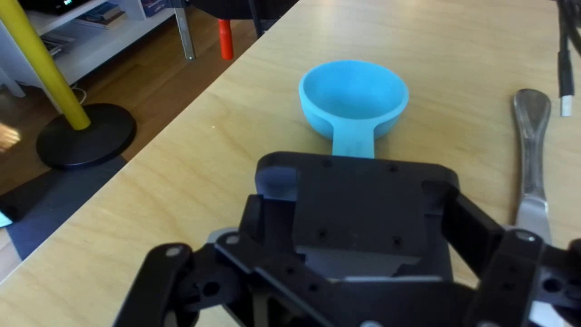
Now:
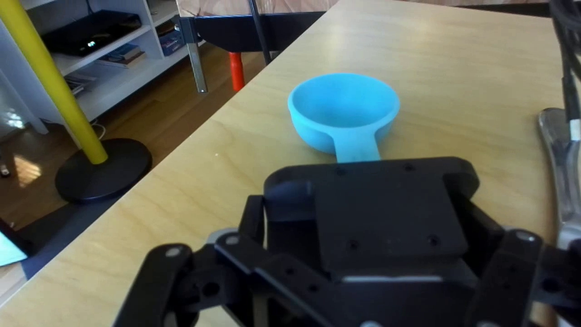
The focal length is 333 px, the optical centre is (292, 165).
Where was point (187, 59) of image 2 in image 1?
[171, 22]
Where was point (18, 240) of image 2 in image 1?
[2, 205]
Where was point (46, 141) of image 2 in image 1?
[24, 105]
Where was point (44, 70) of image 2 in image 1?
[19, 29]
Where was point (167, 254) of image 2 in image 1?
on the gripper
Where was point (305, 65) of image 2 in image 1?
[297, 38]
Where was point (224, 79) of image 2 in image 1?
[211, 43]
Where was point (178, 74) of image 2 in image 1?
[160, 37]
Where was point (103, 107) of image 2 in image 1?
[83, 71]
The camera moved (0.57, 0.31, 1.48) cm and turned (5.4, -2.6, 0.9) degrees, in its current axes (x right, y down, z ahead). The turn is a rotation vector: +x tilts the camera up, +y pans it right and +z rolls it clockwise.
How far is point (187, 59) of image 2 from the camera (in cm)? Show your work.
Match in image 1: (171, 22)
Lens distortion: small
Without the rotation = (171, 22) rotated by (-5.4, 2.6, -0.9) degrees = (190, 61)
Shift in x = 190 - 187 = 3 px, too small to triangulate
Depth by eye ~ 196.4 cm
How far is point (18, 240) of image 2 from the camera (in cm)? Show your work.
Match in image 1: (2, 205)
Lens distortion: small
Without the rotation = (2, 205) rotated by (-5.4, 2.6, -0.9) degrees = (24, 240)
Shift in x = 24 - 18 = 6 px, too small to triangulate
Depth by eye ~ 99.9 cm
